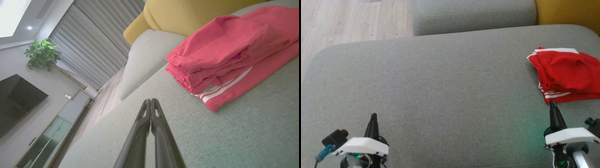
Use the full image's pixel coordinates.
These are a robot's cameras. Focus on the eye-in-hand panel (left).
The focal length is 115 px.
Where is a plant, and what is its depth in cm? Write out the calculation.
Location: (42, 53)
Edges: (29, 68), (52, 44)
Size in pixels = √((52 - 29)² + (68 - 44)²) = 33 px
Actual size ≈ 80.1 cm
Distance = focal length · actual size / size in pixels = 115 · 80.1 / 33 = 279.1 cm
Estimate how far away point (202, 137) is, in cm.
16.2
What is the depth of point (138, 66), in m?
0.742
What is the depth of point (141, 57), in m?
0.837
